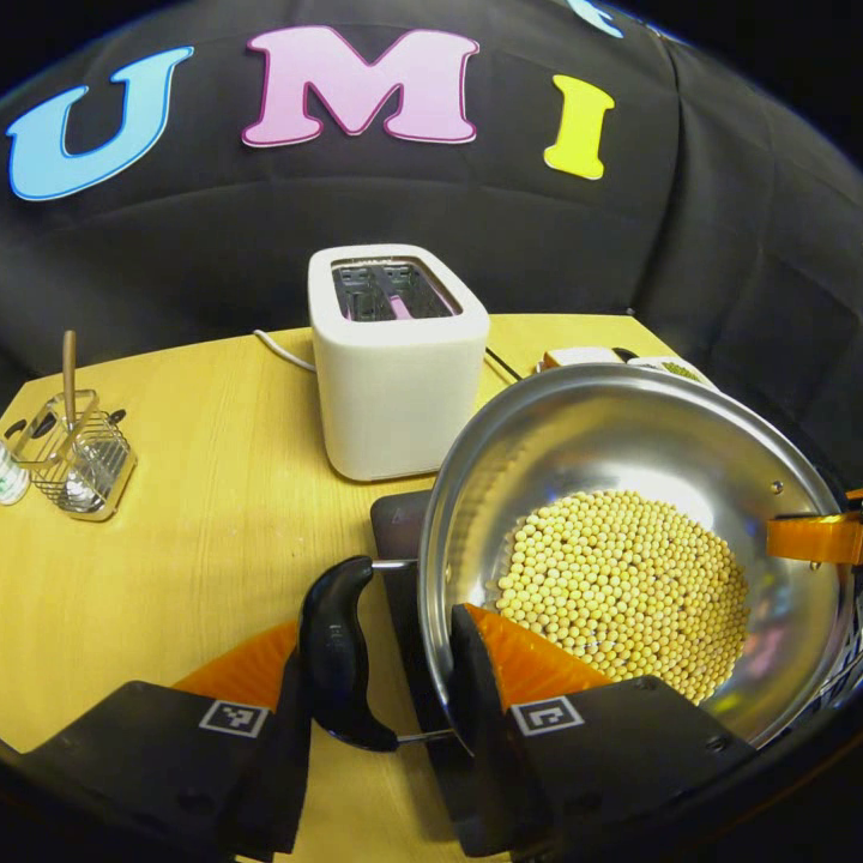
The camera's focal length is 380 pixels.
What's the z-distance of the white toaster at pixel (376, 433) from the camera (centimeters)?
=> 28.8 cm
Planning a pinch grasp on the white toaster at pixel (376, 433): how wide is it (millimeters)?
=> 115 mm
